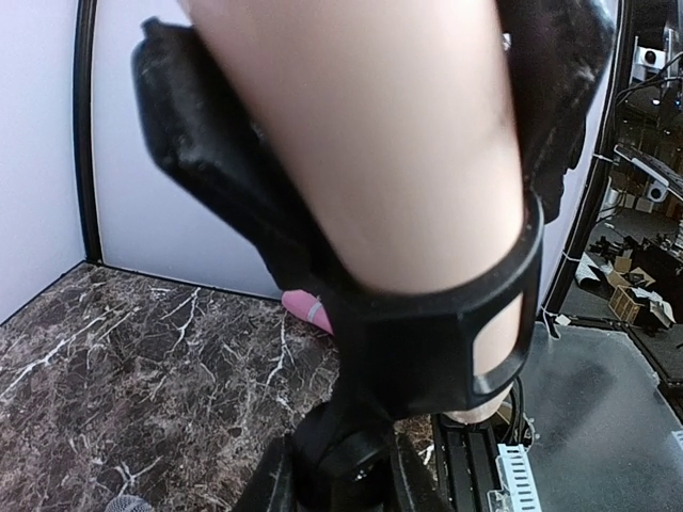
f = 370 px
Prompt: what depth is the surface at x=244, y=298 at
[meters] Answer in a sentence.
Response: The camera is separated from the surface at x=244, y=298 by 0.646 m.

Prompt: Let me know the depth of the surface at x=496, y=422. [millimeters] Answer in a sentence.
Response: In this image, the depth of the surface at x=496, y=422 is roughly 437 mm.

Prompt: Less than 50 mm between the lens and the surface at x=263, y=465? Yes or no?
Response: No.

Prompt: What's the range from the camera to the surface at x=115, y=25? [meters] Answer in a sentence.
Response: The surface at x=115, y=25 appears at a camera distance of 0.529 m.

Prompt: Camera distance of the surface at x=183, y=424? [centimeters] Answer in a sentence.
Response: The surface at x=183, y=424 appears at a camera distance of 38.2 cm.

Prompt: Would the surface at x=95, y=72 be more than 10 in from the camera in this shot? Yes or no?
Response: Yes.

